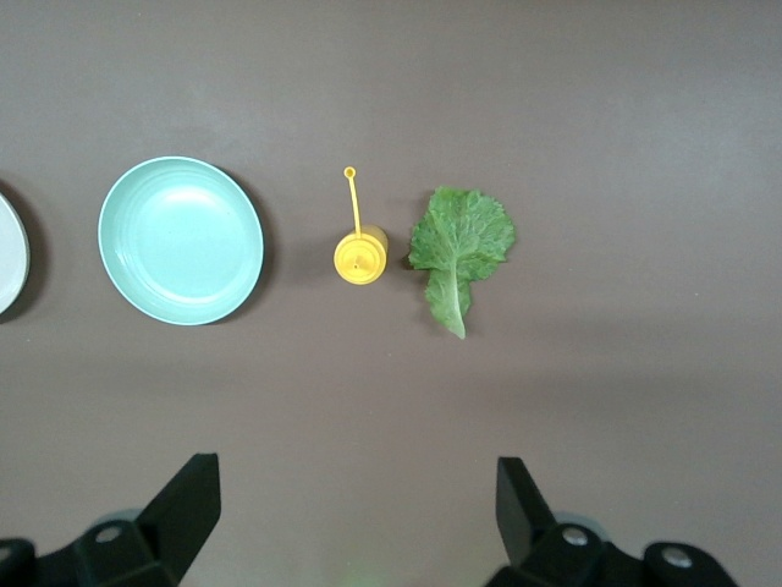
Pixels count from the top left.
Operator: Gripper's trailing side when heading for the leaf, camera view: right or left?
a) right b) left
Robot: b
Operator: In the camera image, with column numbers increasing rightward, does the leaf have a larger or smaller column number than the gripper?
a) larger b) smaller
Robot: a
